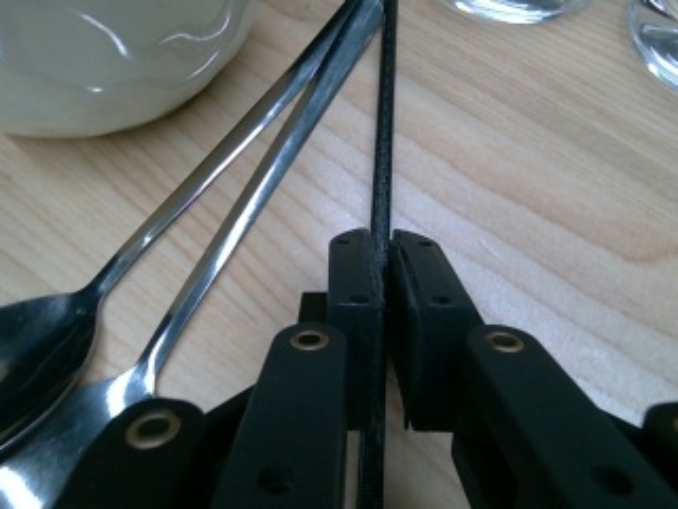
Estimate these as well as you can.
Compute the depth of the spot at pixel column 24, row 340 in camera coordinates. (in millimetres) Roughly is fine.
~102mm
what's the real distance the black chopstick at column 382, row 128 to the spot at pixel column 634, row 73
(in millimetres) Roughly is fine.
~82mm
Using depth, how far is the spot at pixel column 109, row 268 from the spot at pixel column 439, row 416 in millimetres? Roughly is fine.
~88mm
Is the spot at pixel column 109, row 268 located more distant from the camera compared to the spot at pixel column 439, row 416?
yep
